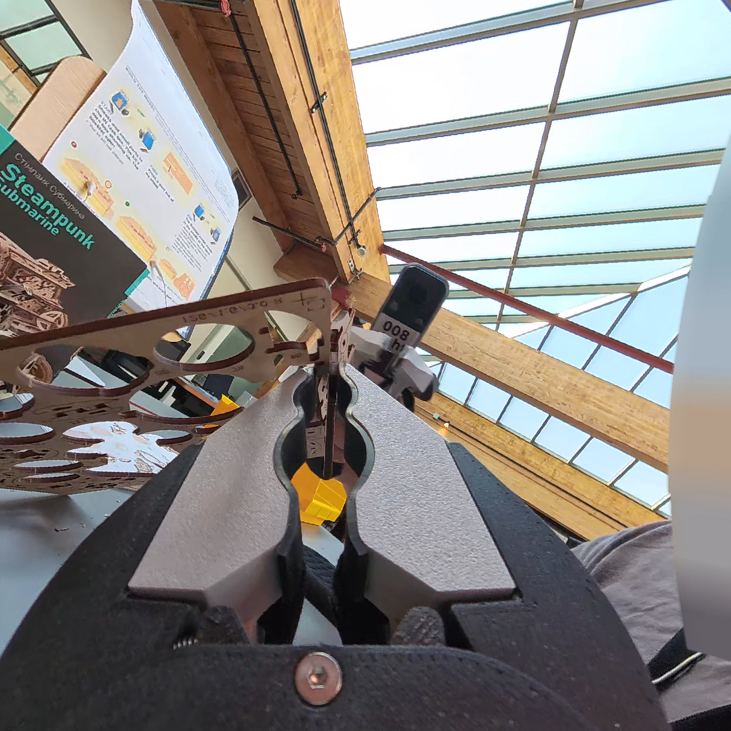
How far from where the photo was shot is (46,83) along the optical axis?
1.459ft

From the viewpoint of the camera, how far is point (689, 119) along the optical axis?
14.463 ft

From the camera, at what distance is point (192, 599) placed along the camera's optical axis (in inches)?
2.25

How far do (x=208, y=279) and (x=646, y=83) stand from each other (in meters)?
5.124

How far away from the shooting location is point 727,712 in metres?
0.208

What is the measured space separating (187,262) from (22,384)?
24.36 inches

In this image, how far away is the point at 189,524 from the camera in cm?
7.0

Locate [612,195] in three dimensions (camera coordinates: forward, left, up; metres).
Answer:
(5.288, -2.915, 1.991)

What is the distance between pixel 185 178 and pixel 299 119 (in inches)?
144.33

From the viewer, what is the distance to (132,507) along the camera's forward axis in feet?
0.237

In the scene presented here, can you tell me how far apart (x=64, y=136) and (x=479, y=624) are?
63.4cm

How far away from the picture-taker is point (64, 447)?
5.77 inches

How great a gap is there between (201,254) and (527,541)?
2.404 feet

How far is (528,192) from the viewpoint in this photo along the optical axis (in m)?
5.294

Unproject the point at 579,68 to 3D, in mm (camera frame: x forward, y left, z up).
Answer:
(4154, -1923, 2700)

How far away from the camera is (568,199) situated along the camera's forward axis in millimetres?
5390

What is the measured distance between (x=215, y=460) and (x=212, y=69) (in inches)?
207.04

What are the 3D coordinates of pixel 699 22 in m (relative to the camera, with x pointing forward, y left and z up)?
(3.768, -2.653, 2.723)
